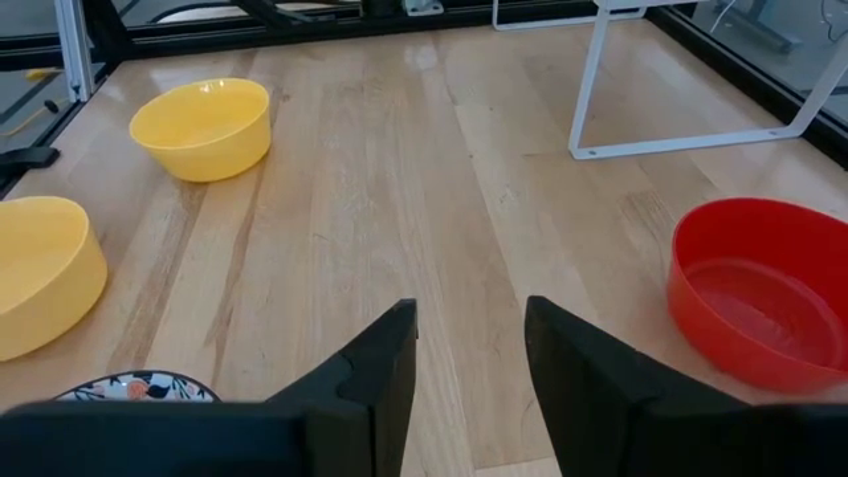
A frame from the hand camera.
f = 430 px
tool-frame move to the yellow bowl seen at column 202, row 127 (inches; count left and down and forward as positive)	(9.4, -0.4, 13.7)
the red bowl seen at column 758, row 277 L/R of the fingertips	right
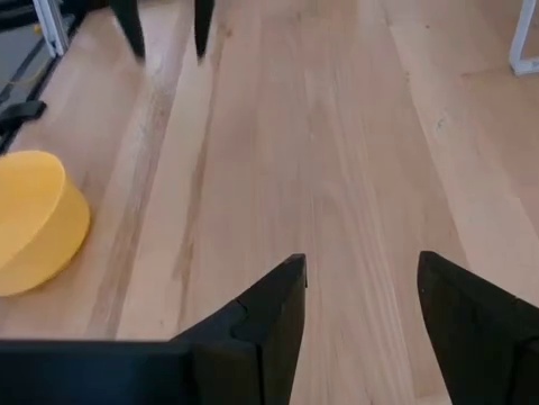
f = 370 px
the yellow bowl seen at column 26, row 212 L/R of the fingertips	left
